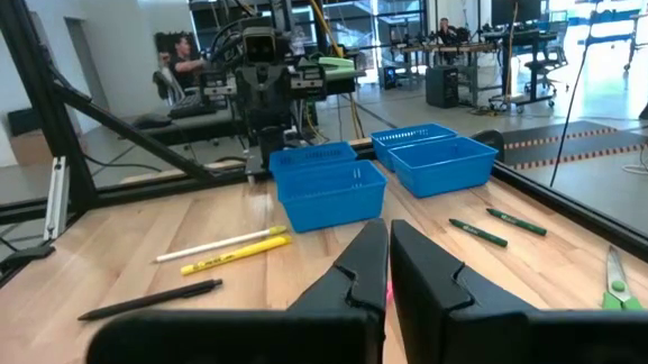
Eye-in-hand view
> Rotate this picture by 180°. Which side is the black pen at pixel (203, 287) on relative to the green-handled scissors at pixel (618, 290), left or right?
right
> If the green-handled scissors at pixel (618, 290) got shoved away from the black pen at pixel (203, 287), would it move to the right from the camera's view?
yes
